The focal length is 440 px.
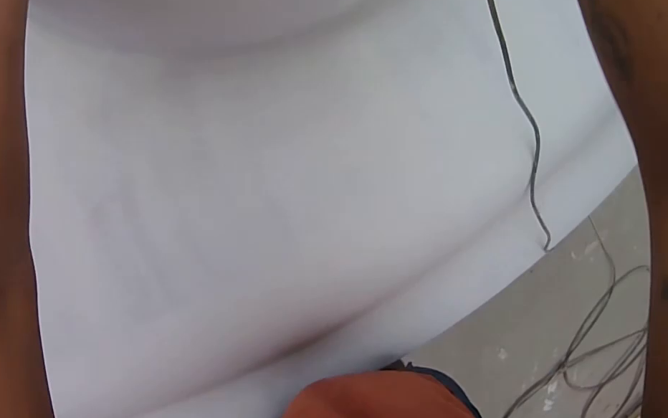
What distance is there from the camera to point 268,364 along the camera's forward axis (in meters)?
0.678

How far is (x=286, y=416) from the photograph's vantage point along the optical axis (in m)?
0.375

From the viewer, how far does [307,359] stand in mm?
707

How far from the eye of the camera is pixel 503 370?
4.965ft

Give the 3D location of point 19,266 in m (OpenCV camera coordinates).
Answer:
(-0.190, 0.047, 0.222)

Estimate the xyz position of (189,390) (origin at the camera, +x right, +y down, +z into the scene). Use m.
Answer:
(-0.215, 0.303, 0.640)

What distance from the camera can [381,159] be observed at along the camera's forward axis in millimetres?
578

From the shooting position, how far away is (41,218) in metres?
0.484

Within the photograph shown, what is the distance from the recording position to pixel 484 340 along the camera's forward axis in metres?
1.493

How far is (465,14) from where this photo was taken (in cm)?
51.8

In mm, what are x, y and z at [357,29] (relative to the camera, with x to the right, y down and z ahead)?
(31, -212, 493)

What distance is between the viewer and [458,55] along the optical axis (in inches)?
21.27
